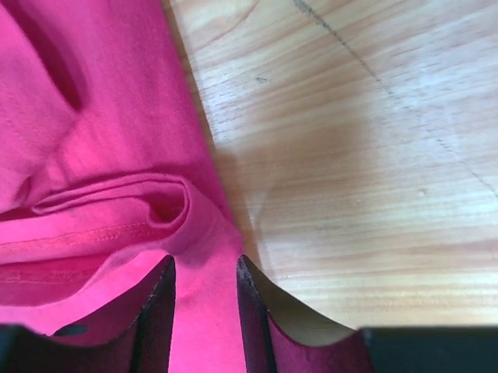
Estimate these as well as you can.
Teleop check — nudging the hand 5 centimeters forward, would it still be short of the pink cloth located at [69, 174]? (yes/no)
No.
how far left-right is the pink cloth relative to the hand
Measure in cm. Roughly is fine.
Left: 6 centimeters.
